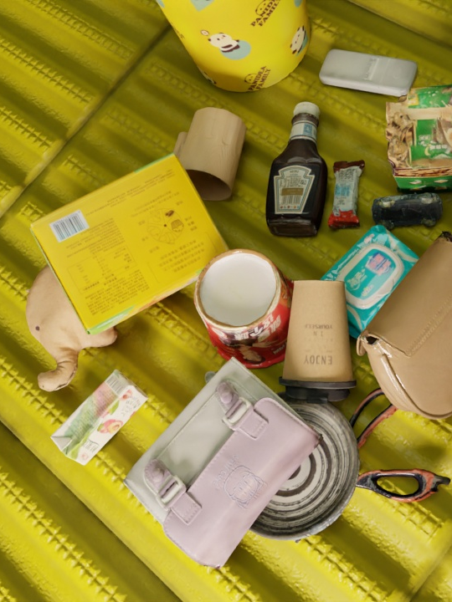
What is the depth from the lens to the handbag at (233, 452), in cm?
88.7
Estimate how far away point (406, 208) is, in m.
0.977
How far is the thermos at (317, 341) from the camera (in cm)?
91.6
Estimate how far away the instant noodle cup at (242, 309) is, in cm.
96.3
